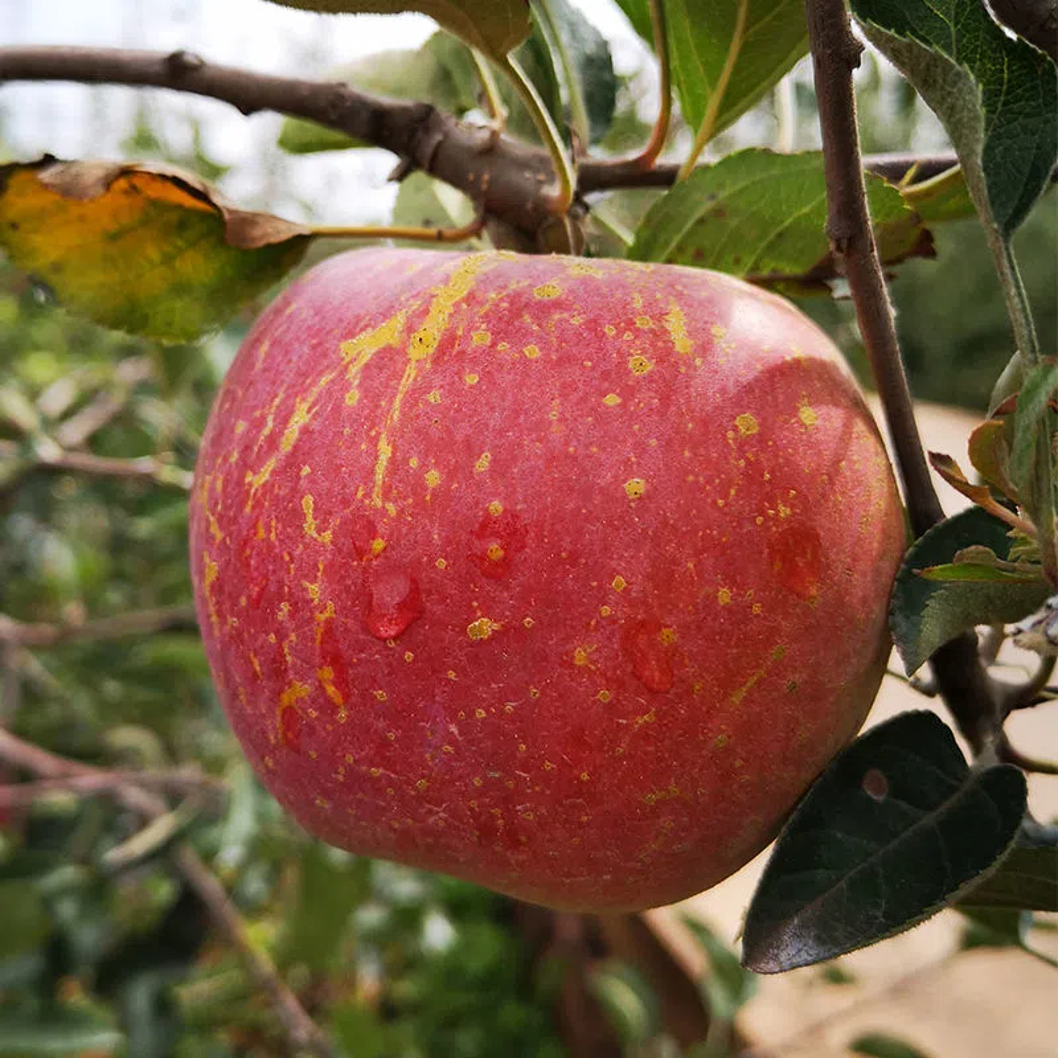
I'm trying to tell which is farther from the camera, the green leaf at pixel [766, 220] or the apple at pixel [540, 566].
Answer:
the green leaf
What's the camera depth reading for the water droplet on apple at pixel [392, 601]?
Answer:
approximately 19.2 cm
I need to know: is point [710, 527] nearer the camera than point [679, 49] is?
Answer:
yep
